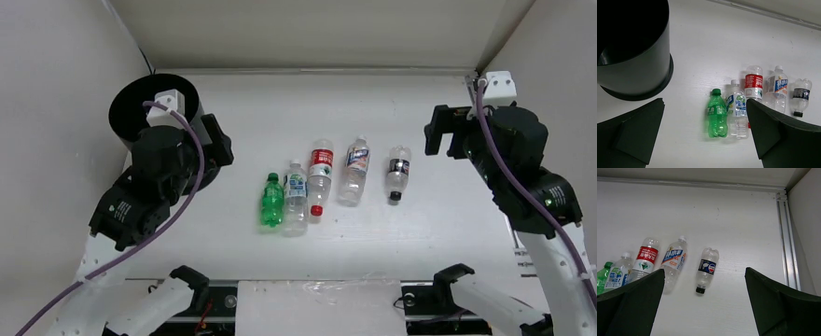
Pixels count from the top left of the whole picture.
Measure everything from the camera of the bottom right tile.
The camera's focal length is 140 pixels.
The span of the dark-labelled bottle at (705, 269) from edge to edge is 5.4 centimetres.
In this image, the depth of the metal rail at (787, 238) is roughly 56.2 centimetres.
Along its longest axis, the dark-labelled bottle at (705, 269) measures 15.1 centimetres.
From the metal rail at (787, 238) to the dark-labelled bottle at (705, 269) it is 36.7 centimetres.
